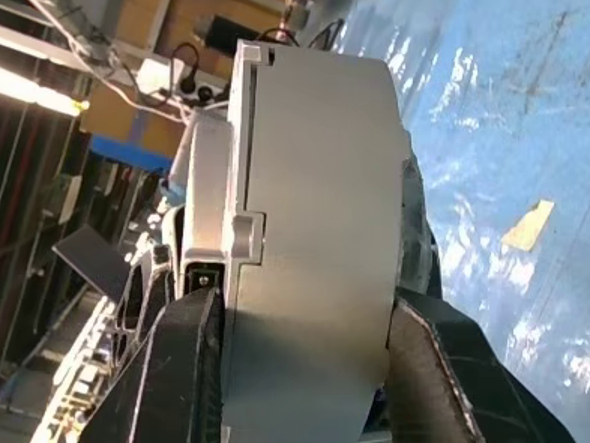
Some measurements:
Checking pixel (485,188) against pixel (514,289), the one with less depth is pixel (514,289).
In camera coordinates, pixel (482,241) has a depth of 30.5 cm.
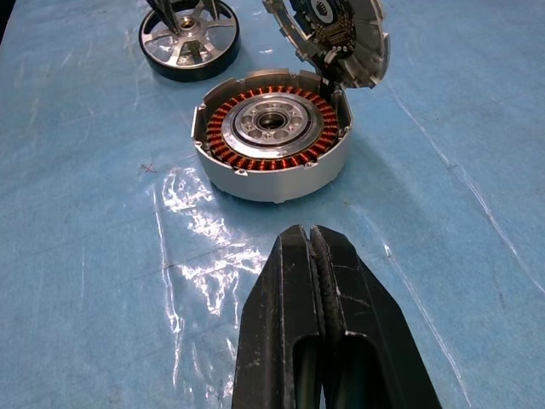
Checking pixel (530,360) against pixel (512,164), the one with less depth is pixel (530,360).
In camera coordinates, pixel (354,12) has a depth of 14.9 cm.
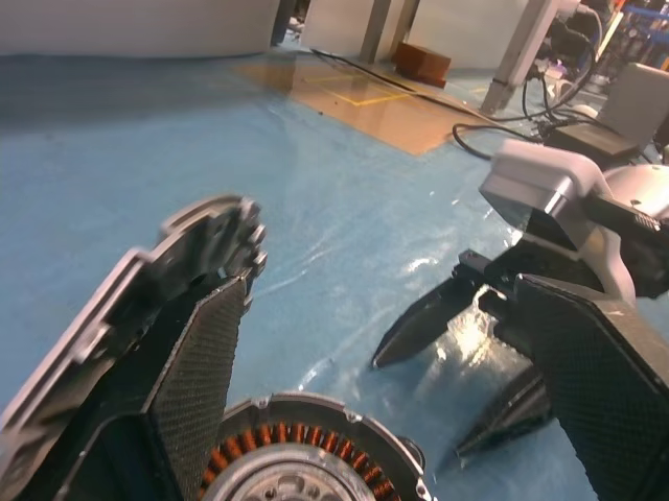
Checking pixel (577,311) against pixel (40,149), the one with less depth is pixel (577,311).
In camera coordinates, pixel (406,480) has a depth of 13.9 cm.
